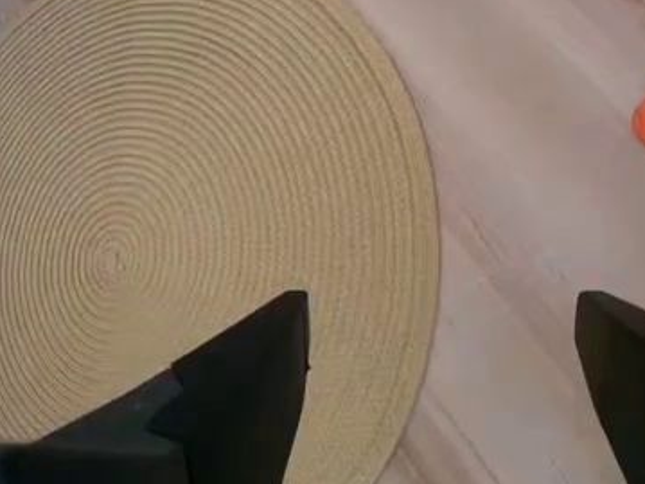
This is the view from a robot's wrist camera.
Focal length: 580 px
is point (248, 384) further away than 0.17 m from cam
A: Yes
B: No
B: No
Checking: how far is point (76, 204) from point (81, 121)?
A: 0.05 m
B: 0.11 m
A: 0.05 m
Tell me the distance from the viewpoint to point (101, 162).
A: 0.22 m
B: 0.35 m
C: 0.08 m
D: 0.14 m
B: 0.35 m
